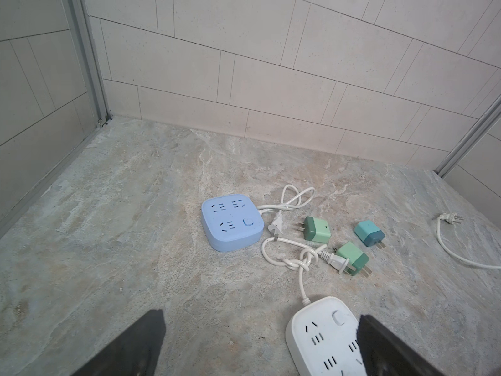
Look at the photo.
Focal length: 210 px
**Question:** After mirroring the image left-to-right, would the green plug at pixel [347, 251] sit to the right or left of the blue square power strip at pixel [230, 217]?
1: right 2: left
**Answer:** 2: left

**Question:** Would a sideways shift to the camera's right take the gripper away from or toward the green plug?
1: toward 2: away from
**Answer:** 1: toward

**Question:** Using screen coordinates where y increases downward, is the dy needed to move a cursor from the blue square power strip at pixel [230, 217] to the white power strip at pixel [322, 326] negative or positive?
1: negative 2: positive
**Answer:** 2: positive

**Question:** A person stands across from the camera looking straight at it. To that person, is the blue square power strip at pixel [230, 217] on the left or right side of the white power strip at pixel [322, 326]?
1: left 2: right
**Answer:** 2: right

